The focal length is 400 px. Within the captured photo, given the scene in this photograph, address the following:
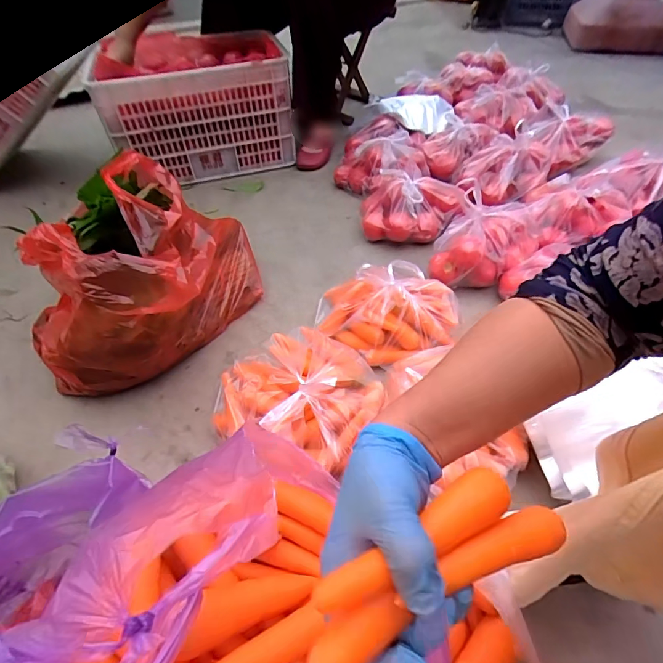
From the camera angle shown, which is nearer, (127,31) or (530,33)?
(127,31)

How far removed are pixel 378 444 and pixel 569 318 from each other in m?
0.167

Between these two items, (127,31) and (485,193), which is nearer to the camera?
(485,193)

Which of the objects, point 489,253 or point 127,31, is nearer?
point 489,253

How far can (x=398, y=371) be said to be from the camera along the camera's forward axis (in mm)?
666

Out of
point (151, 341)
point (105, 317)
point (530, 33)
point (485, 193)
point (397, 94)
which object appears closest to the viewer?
point (105, 317)

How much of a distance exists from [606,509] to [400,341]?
0.461 metres

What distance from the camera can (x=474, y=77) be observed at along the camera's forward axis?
48.49 inches

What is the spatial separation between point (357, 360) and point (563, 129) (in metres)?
0.920

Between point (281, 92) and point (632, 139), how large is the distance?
96.8 cm

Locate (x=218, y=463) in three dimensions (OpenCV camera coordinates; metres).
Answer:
(-0.091, 0.106, 0.322)

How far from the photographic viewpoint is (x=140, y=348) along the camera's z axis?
62.3 centimetres

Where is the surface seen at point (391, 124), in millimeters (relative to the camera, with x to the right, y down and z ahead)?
(167, -576, 1118)

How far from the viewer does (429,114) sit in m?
1.139

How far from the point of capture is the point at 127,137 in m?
1.084

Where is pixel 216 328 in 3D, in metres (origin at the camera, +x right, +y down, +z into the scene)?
(-0.226, -0.007, 0.790)

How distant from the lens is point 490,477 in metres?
0.257

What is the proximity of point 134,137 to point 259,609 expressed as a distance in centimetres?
116.4

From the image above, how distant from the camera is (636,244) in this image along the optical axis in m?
0.257

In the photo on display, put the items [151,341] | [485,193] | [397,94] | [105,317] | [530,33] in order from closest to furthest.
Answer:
[105,317], [151,341], [485,193], [397,94], [530,33]

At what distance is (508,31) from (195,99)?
132.3cm

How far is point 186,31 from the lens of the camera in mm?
1805

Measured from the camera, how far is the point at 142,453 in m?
0.641
